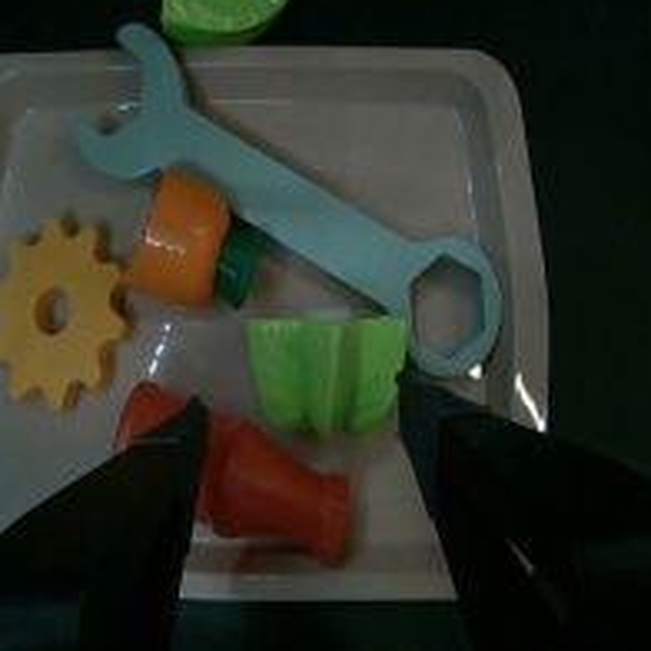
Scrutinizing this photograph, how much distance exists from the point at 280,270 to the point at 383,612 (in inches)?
3.90

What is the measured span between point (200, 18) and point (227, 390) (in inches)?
4.21

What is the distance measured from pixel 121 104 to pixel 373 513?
15.9 cm

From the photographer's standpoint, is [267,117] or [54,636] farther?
[267,117]

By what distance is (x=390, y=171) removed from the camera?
20.6cm

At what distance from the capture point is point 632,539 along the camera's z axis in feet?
0.245

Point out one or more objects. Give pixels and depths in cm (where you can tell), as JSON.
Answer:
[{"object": "green chunk", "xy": [327, 370]}, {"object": "yellow gear", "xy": [58, 313], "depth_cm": 19.7}, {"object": "blue toy wrench", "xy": [274, 187], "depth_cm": 19.3}]

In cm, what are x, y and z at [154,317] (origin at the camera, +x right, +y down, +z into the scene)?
(-6.6, -0.2, 19.6)

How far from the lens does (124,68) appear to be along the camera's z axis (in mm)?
205

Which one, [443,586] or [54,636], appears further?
[443,586]

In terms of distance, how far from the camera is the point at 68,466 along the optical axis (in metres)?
0.188

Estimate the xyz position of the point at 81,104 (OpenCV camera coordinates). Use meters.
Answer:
(-0.102, -0.070, 0.212)

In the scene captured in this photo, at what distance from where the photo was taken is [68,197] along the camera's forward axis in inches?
8.07

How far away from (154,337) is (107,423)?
0.030 metres

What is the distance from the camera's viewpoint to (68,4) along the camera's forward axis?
0.726 ft

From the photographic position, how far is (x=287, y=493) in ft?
0.530

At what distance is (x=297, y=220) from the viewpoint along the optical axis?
19.1 cm
